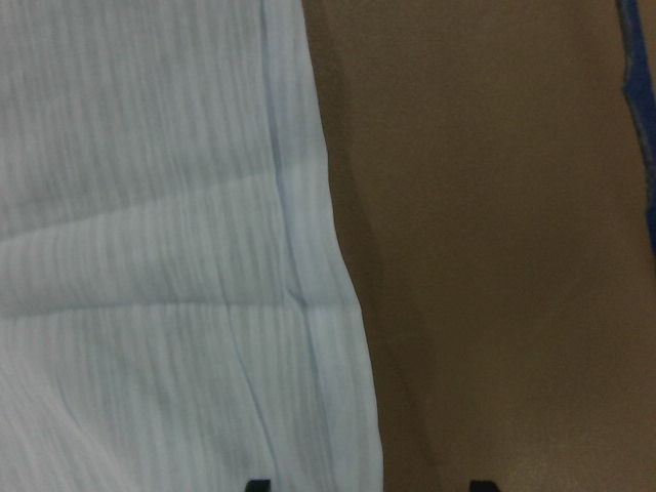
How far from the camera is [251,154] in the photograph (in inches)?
5.97

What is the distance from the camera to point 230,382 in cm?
15.9

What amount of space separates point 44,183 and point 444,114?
0.431ft

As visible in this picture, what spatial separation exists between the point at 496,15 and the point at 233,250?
111 mm

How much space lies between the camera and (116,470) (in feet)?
0.534

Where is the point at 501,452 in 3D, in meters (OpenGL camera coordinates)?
(0.058, -0.070, -0.160)

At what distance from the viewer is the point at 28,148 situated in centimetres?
15.4

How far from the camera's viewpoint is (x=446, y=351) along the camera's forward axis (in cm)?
15.7

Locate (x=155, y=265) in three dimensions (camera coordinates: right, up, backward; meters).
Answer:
(-0.057, -0.007, -0.155)

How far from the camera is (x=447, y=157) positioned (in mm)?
152

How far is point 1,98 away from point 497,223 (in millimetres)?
166

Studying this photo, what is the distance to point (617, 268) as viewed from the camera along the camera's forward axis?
0.154 meters

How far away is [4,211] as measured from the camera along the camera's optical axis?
156 mm

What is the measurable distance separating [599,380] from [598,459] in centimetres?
2.8

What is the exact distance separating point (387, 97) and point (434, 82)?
0.050 feet

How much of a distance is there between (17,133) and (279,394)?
0.397 ft

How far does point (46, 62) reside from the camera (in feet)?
0.499

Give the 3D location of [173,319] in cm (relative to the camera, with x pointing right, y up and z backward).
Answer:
(-5.2, -2.5, -15.7)
